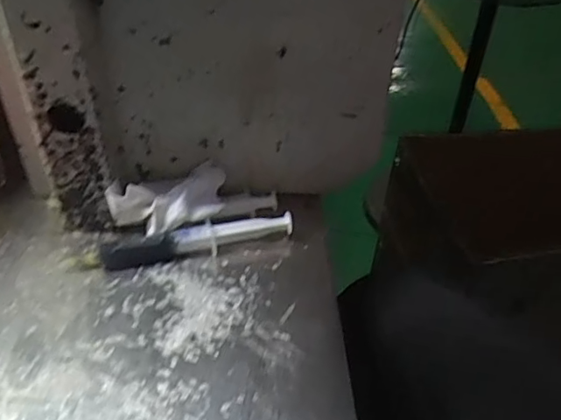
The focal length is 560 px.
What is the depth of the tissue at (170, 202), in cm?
40.9
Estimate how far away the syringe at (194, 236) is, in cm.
39.7
